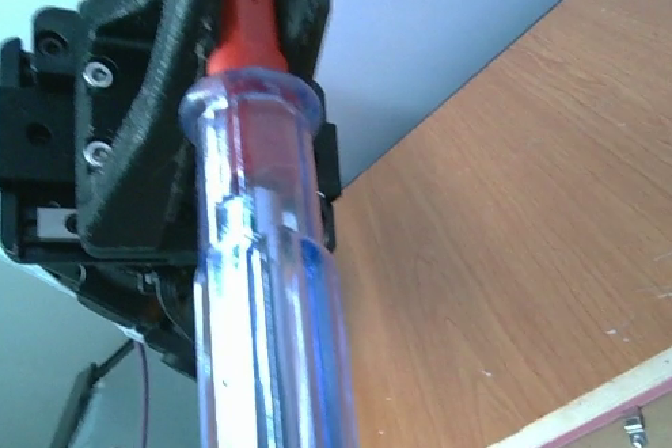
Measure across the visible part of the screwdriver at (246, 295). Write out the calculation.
True size ≈ 2.3 cm
Endpoints: (196, 298), (338, 290)
Size in the image = √((338 − 196)² + (298 − 290)²) = 142 px
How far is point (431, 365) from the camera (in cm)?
40.4
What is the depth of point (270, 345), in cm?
7.7
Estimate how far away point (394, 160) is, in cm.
61.1
